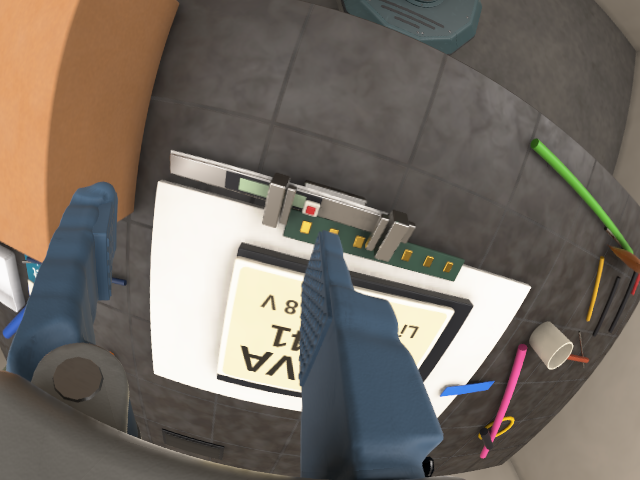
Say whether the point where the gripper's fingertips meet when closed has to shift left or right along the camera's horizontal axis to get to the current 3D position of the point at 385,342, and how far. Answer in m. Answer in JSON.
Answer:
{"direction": "right", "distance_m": 0.022}

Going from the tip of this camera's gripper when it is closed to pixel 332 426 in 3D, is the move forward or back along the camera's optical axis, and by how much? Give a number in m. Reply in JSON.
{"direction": "back", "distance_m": 0.092}

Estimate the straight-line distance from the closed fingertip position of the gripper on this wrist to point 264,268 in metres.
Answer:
0.22

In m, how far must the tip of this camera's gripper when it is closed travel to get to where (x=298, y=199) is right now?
0.21

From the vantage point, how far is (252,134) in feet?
1.11

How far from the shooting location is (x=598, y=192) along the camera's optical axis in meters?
0.38

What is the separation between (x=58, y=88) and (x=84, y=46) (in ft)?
0.14

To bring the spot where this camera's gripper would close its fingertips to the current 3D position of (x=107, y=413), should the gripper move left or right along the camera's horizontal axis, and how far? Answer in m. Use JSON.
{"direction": "left", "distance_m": 0.029}

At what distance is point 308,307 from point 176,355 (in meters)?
0.46

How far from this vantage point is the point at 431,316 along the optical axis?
1.302ft

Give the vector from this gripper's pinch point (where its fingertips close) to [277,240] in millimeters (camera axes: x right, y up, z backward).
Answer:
(-49, 8, -233)

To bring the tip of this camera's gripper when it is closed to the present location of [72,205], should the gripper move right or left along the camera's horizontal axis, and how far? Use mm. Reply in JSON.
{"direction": "left", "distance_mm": 88}

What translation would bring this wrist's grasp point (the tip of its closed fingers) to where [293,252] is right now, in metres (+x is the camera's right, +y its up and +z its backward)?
(-0.029, -0.007, -0.240)

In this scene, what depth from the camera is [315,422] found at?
63mm

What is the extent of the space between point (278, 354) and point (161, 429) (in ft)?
1.62

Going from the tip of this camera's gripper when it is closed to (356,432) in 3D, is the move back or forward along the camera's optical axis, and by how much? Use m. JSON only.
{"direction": "back", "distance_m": 0.102}

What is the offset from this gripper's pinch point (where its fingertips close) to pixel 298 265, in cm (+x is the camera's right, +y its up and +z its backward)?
(-2.1, -2.3, -22.5)

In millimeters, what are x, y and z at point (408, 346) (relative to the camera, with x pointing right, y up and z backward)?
(135, -162, -417)

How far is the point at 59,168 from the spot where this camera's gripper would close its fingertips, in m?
0.24

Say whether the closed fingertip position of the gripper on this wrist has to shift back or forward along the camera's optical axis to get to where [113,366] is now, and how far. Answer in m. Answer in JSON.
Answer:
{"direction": "back", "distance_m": 0.102}
